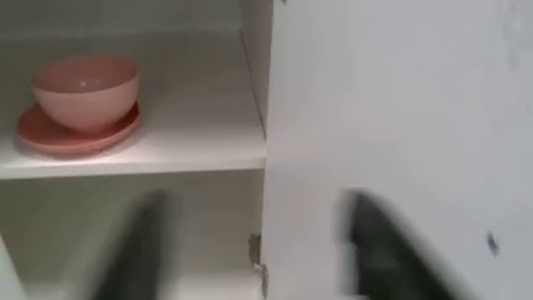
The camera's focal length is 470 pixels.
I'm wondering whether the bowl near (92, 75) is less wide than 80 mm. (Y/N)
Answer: N
